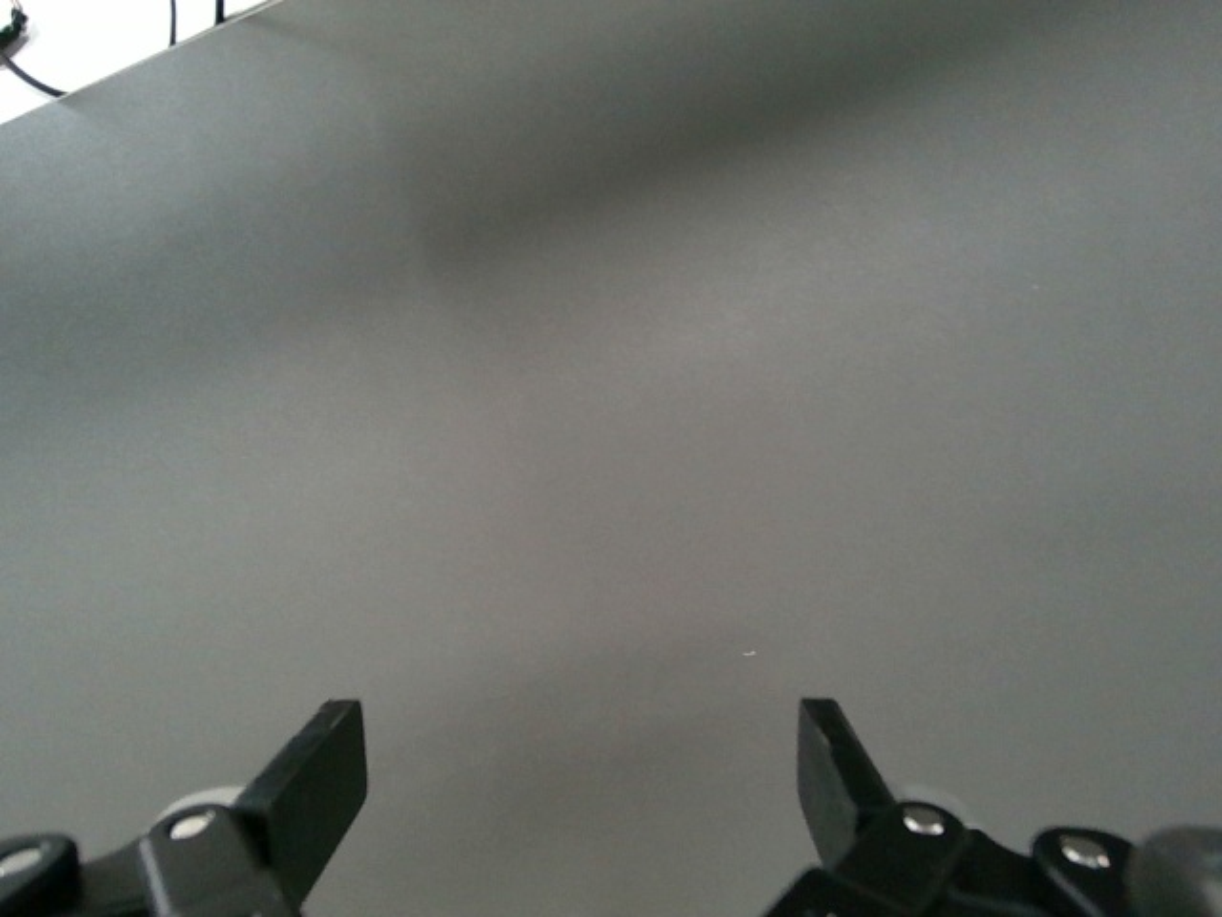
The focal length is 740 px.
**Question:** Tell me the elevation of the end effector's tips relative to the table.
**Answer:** The drop is 0.320 m.

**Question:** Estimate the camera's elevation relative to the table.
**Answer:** It's 0.472 m up.

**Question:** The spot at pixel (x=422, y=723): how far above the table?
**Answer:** It's 0.000 m up.

